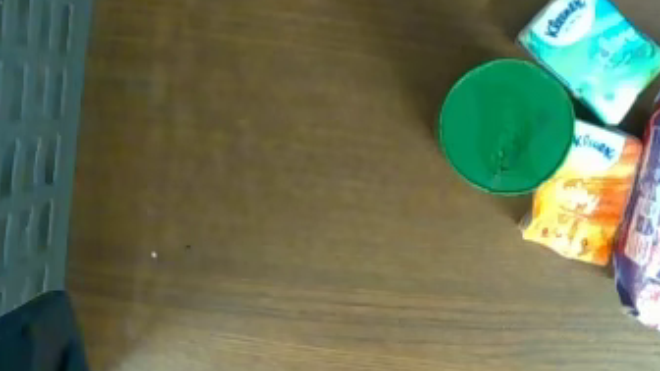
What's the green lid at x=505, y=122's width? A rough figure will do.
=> It measures about 6 centimetres.
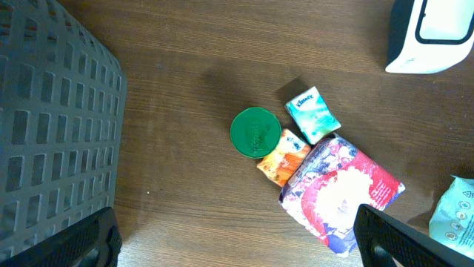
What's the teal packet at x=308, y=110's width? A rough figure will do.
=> It measures about 5 centimetres.
